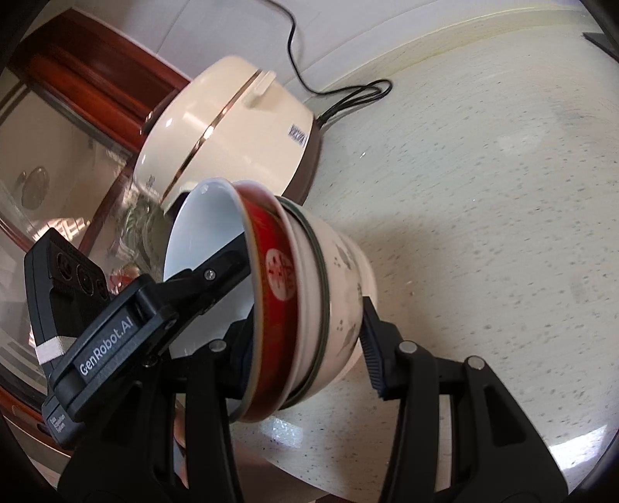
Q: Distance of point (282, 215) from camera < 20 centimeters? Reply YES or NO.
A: YES
